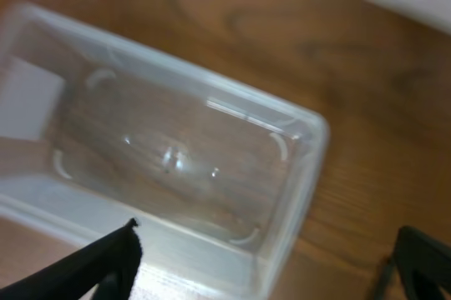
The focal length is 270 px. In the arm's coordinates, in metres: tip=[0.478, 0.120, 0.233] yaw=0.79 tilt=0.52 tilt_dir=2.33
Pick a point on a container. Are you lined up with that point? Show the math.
Container: pixel (142, 138)
Spot straight below the gripper: (261, 194)
Offset right in the picture ≈ -0.153 m
Offset up in the picture ≈ 0.069 m
Picture right, in the arm's axes = (cos(yaw), sin(yaw)) = (cos(0.79), sin(0.79)) = (0.704, 0.710)
Picture up, in the arm's axes = (-sin(yaw), cos(yaw)) = (-0.710, 0.704)
Move = offset right × picture right + offset up × picture up = -0.153 × (0.704, 0.710) + 0.069 × (-0.710, 0.704) = (-0.157, -0.060) m
Target = tip + move = (0.478, 0.120) + (-0.157, -0.060) = (0.321, 0.060) m
Length of the move = √((-0.157)² + (-0.060)²) = 0.168 m
Lined up (within 0.02 m)? 0.168 ≥ 0.02, so no
